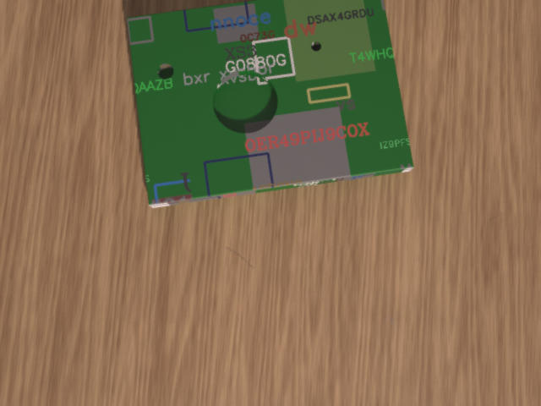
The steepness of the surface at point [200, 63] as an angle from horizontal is 0 degrees.
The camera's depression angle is 82 degrees.
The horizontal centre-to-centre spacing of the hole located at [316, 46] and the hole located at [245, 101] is 3.8 centimeters.
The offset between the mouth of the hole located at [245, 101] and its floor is 0.5 centimeters.
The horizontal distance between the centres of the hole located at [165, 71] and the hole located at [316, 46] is 6.3 centimeters.
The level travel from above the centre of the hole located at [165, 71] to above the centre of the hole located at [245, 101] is 3.5 centimeters.
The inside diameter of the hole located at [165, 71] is 0.7 centimeters.
